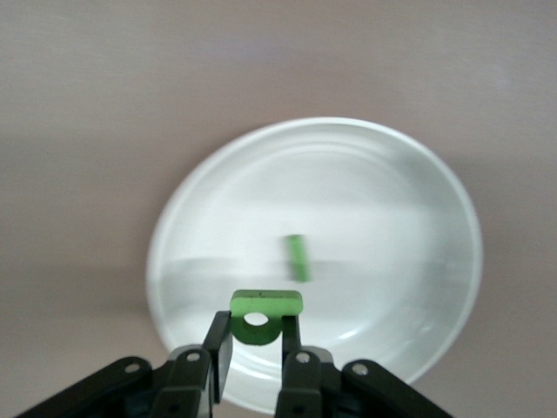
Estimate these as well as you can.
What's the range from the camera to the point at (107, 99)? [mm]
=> 186 mm.
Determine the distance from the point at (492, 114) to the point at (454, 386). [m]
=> 0.206 m.
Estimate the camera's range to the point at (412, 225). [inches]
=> 8.5 in.
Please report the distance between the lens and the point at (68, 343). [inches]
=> 8.9 in.
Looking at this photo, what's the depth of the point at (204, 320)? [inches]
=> 8.6 in.
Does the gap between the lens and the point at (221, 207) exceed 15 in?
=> No.
